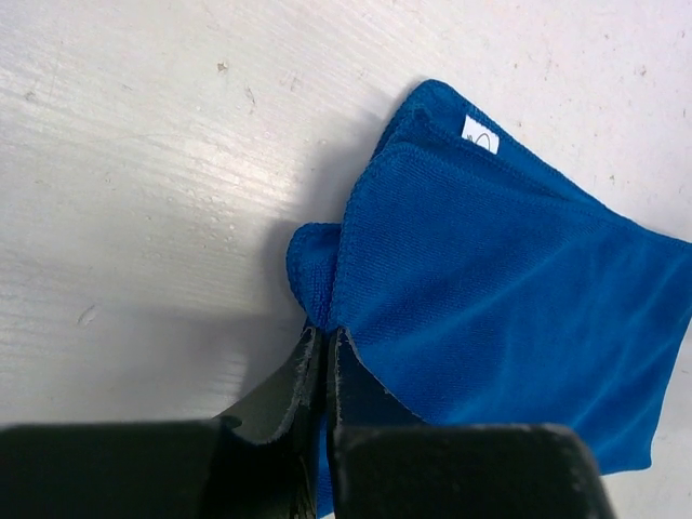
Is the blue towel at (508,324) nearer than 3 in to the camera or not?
Nope.
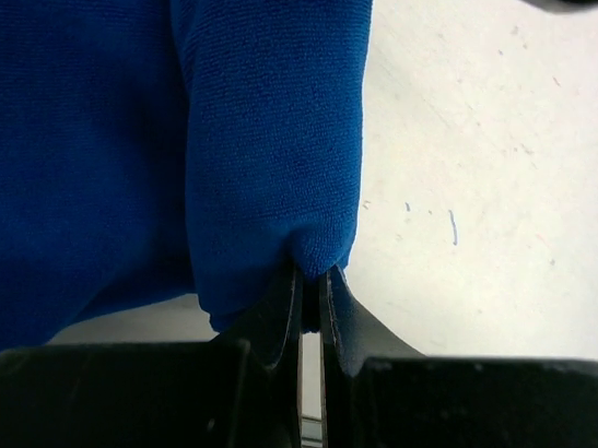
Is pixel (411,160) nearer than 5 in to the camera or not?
Nope.
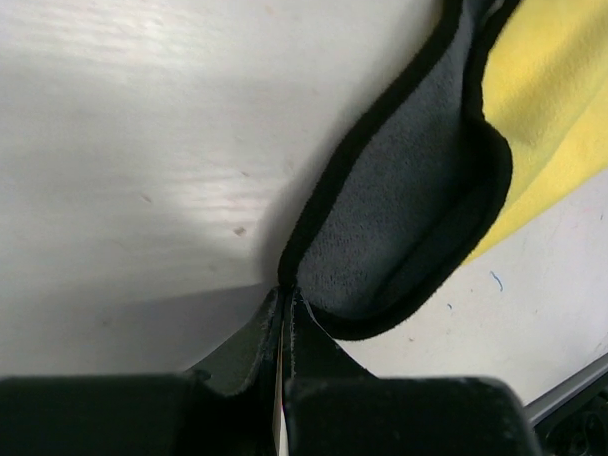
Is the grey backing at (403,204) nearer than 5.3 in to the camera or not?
Nope.
